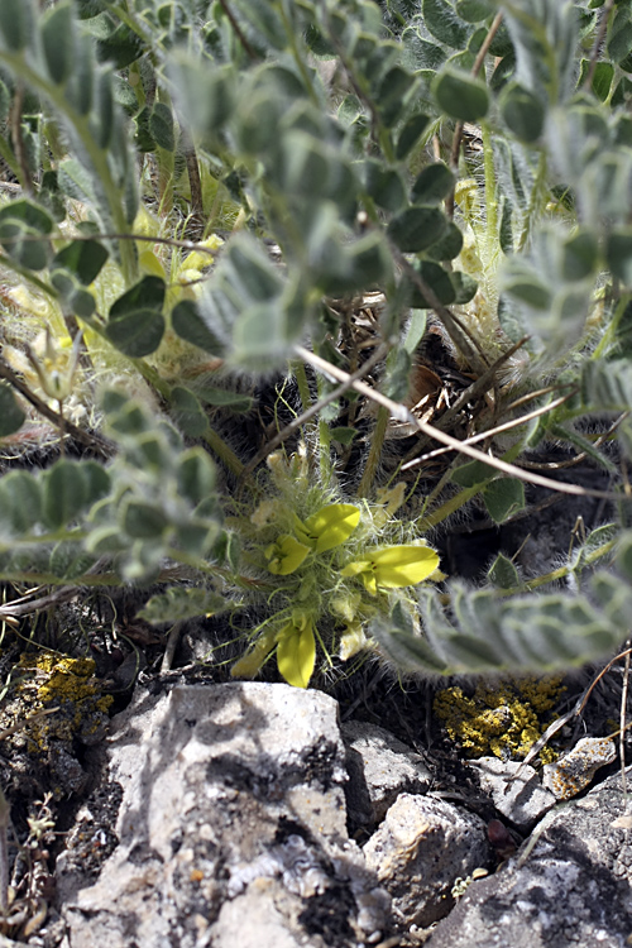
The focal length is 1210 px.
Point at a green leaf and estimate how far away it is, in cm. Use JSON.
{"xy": [138, 319], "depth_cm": 28.8}
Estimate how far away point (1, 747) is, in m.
0.33
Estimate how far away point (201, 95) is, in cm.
23.8
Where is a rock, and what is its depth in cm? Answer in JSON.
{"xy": [425, 855], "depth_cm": 31.9}
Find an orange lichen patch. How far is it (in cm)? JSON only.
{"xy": [498, 716], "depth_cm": 35.9}
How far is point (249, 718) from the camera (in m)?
0.32
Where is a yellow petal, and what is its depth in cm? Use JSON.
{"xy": [403, 565], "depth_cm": 34.5}
